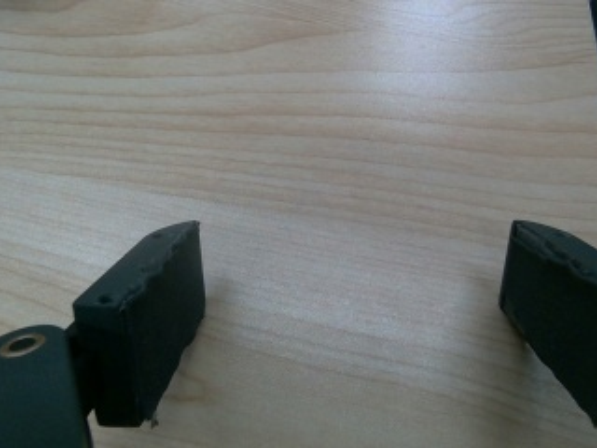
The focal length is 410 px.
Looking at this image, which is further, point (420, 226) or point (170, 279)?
point (420, 226)

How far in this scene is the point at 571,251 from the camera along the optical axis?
0.234ft

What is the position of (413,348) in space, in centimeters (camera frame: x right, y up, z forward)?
(2.8, -3.0, 9.7)

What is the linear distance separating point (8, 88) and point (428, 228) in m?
0.149

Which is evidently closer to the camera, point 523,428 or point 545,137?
point 523,428

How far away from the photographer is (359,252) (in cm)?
10.9

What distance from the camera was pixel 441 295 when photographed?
0.335 feet

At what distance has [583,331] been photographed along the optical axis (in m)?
0.065

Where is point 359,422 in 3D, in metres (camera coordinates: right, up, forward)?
(0.014, -0.044, 0.090)

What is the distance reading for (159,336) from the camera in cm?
7.1

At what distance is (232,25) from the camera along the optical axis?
157 millimetres

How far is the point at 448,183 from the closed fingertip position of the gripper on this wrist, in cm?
3.6

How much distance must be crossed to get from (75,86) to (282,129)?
0.076m

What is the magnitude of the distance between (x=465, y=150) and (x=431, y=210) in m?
0.025

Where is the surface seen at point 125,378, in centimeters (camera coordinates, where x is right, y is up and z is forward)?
(-2.7, -2.4, 6.4)

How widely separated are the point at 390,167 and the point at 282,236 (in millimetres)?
39

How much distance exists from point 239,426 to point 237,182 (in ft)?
0.216

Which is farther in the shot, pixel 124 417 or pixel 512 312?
pixel 512 312

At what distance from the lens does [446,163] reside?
12.1cm

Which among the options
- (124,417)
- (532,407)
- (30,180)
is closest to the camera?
(124,417)

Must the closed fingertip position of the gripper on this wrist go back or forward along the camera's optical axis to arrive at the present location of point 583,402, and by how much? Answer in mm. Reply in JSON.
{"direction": "back", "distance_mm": 47}

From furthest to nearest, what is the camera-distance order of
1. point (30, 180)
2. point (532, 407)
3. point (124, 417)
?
point (30, 180), point (532, 407), point (124, 417)

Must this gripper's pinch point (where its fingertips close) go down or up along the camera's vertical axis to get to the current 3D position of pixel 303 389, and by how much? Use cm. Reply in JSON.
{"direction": "down", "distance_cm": 3.2}

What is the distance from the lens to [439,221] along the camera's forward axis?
11.2 centimetres

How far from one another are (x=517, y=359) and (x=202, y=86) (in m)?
0.127

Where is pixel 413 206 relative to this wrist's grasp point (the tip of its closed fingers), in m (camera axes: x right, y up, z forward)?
(0.018, 0.012, 0.003)

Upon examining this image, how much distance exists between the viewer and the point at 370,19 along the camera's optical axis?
156mm
